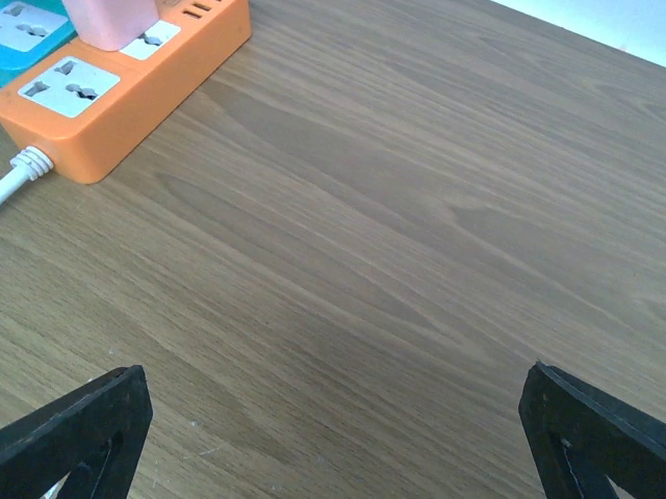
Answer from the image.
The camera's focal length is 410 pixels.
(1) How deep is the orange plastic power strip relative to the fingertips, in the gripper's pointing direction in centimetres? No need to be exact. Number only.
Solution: 12
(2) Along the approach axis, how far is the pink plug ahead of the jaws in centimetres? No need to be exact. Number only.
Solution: 16
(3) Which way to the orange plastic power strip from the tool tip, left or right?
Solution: left
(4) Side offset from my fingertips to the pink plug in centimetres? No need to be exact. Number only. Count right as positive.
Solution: -11
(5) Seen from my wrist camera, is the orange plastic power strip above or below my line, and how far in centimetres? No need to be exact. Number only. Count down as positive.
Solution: -4
